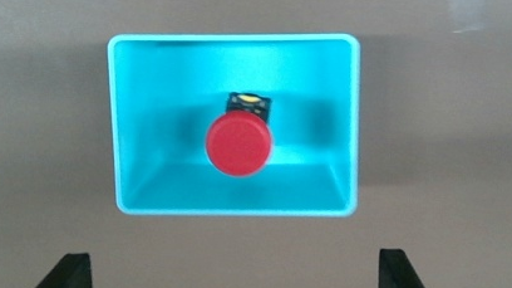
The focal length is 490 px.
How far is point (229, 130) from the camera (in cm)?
27.4
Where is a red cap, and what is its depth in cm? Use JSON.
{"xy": [237, 138], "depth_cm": 27.5}
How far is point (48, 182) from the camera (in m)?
0.364
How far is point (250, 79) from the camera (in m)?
0.349
